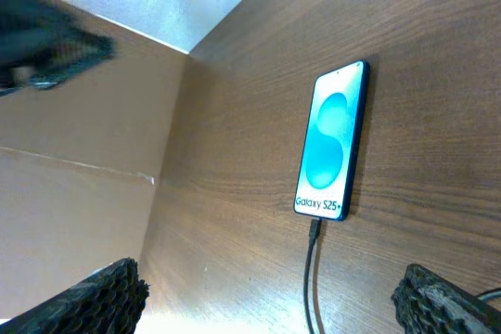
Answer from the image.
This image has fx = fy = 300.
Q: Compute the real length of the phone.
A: 15.9 centimeters or so.
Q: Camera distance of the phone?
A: 30.8 centimeters or so.
